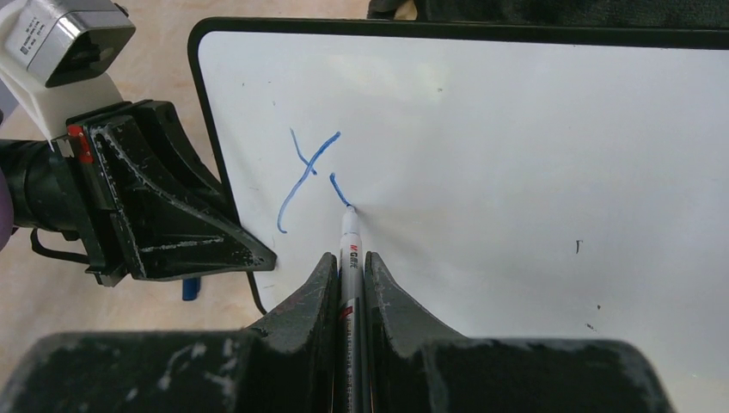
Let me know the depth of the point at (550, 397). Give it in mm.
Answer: Close to 30 millimeters.
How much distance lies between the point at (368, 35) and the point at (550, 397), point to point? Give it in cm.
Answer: I'd say 14.1 centimeters.
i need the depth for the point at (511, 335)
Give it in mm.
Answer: 209 millimeters.
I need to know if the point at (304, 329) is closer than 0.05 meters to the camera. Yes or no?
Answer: No.
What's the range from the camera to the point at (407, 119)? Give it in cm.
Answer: Close to 15.8 centimeters.
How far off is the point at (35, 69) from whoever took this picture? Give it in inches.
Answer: Approximately 6.9 inches.
